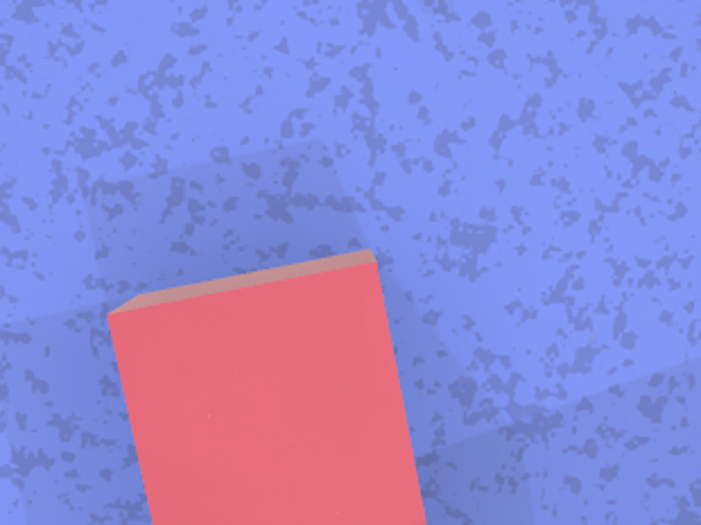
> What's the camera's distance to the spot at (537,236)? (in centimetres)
25.3
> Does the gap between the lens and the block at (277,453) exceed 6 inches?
yes
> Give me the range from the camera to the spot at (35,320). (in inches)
9.9
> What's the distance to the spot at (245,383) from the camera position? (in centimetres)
21.7
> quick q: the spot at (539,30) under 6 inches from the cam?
no
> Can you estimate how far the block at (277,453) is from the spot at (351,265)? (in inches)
1.5
